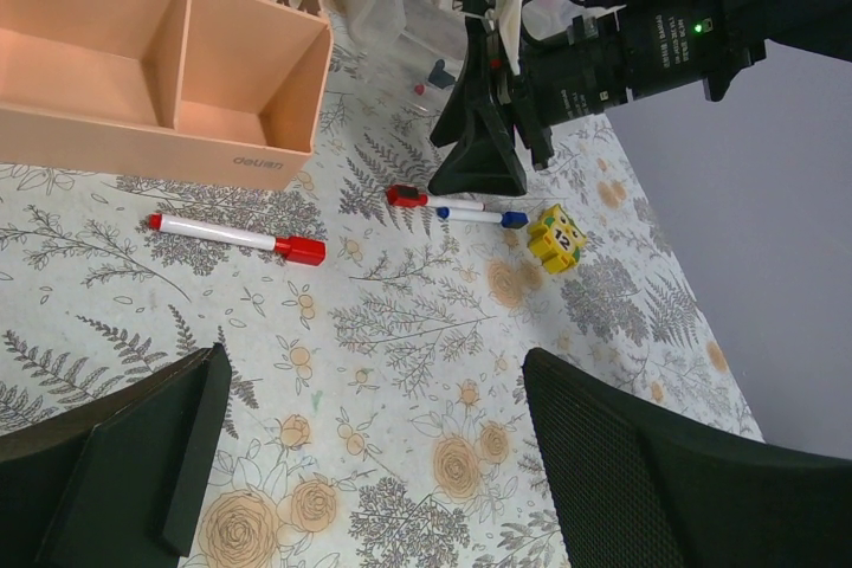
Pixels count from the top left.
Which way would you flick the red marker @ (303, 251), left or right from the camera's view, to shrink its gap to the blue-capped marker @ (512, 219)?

Right

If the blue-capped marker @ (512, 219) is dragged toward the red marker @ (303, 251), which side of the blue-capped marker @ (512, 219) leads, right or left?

Left

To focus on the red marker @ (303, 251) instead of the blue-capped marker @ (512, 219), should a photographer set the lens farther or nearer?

Nearer

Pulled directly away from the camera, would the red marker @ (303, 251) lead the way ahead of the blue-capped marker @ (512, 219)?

No

